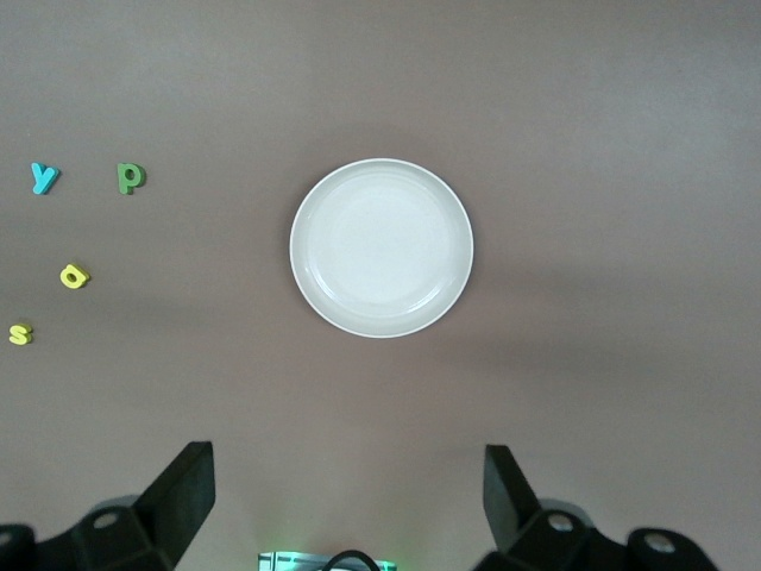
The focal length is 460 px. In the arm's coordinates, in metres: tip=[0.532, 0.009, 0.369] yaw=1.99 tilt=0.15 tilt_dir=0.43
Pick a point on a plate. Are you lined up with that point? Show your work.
Plate: at (382, 234)
Spot straight below the gripper: (369, 254)
Gap right in the image ≈ 0.014 m
Gap up in the image ≈ 0.022 m
Image right, in the arm's axes = (cos(yaw), sin(yaw)) = (cos(1.99), sin(1.99)) = (-0.407, 0.913)
Image up, in the arm's axes = (-sin(yaw), cos(yaw)) = (-0.913, -0.407)
Move = gap right × image right + gap up × image up = 0.014 × (-0.407, 0.913) + 0.022 × (-0.913, -0.407) = (-0.026, 0.004) m
New position = tip + move = (0.532, 0.009) + (-0.026, 0.004) = (0.506, 0.013) m
Distance to move = √((-0.026)² + 0.004²) = 0.026 m
Lined up (within 0.02 m)? 0.026 ≥ 0.02, so no
